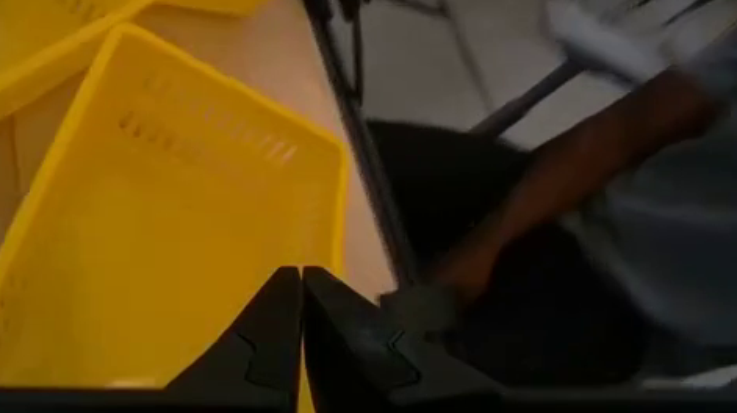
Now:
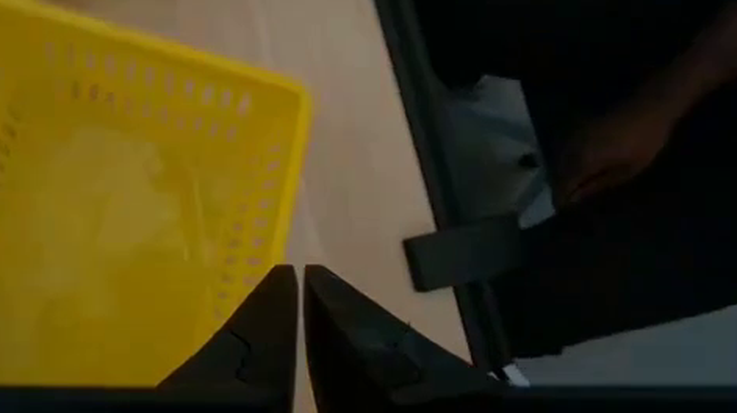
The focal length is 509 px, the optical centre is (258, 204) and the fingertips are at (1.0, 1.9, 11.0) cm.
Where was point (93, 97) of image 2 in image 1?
[161, 138]
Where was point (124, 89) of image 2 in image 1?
[194, 131]
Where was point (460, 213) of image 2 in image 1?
[415, 279]
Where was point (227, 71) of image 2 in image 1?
[290, 120]
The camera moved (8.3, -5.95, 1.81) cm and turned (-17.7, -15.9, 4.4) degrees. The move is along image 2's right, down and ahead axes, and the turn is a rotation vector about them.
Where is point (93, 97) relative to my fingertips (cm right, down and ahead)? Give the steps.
In image 1: (161, 138)
Lens distortion: small
Corrected for the turn = (161, 138) rotated by (17.7, 15.9, -4.4) degrees = (291, -30)
Disparity in x = 291 - 93 = 198 px
Pixels from centre = 291 - 258 = 33 px
Depth = (focal length * move right - pixels from centre * move ahead) / disparity = (509 * 8.3 - 33 * 1.81) / 198 = (4224.7 - 59.73) / 198 = 4164.97 / 198 = 21.0 cm
Right of the camera = (x - centre x) * depth / focal length = (93 - 258) * 21.0 / 509 = -6.8 cm
Down from the camera = (y - centre y) * depth / focal length = (97 - 204) * 21.0 / 509 = -4.4 cm
Offset = (right, down, depth) - fingertips = (-6.8, -4.4, 21.0) - (1.0, 1.9, 11.0) = (-7.8, -6.3, 10.0) cm
Is that point where the fingertips would close? no
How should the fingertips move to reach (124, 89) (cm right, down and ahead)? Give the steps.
In image 1: (194, 131)
Lens distortion: small
Corrected for the turn = (194, 131) rotated by (17.7, 15.9, -4.4) degrees = (325, -44)
Disparity in x = 325 - 124 = 201 px
Pixels from centre = 325 - 258 = 67 px
Depth = (focal length * move right - pixels from centre * move ahead) / disparity = (509 * 8.3 - 67 * 1.81) / 201 = (4224.7 - 121.27) / 201 = 4103.43 / 201 = 20.4 cm
Right of the camera = (x - centre x) * depth / focal length = (124 - 258) * 20.4 / 509 = -5.4 cm
Down from the camera = (y - centre y) * depth / focal length = (89 - 204) * 20.4 / 509 = -4.6 cm
Offset = (right, down, depth) - fingertips = (-5.4, -4.6, 20.4) - (1.0, 1.9, 11.0) = (-6.4, -6.5, 9.4) cm
Is that point where the fingertips would close? no
